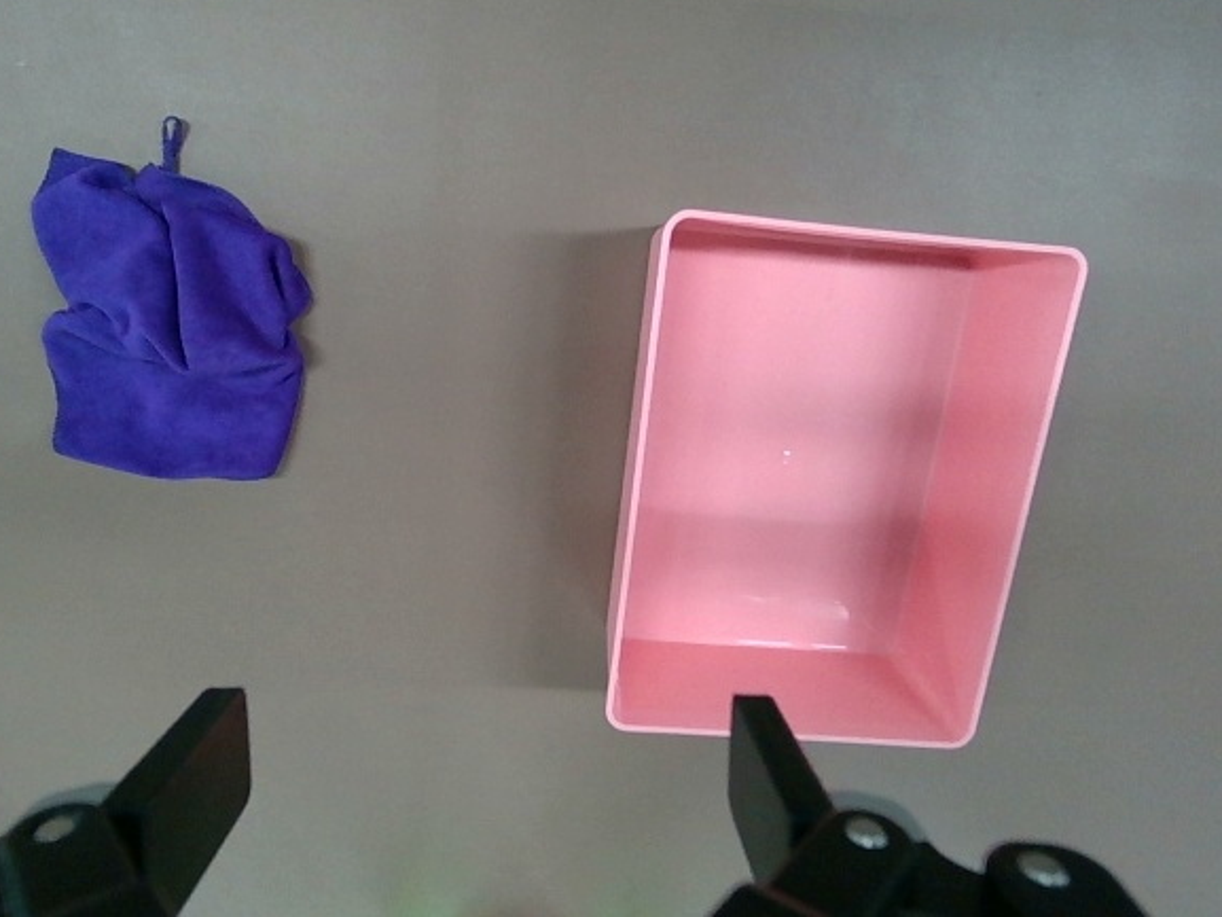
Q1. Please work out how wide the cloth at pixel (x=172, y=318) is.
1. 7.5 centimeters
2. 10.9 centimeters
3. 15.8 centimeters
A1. 3

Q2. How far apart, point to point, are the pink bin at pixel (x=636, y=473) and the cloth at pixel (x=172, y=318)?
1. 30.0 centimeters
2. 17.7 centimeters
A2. 1

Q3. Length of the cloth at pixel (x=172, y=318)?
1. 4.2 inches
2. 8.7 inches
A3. 2

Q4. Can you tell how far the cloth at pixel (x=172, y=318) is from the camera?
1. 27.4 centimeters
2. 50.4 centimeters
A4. 2

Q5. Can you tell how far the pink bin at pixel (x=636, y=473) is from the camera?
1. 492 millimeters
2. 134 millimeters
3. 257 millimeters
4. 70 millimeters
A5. 1

